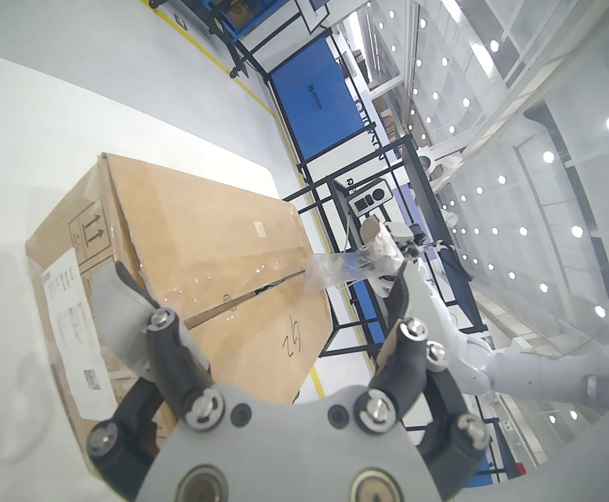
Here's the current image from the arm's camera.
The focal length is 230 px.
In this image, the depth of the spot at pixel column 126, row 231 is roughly 13.6 cm.
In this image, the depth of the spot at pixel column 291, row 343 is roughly 26.2 cm.
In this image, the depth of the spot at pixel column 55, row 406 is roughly 18.3 cm.
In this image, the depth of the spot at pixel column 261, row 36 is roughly 277.8 cm.
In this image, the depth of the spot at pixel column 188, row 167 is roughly 43.4 cm.
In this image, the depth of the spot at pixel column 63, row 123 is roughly 25.6 cm.
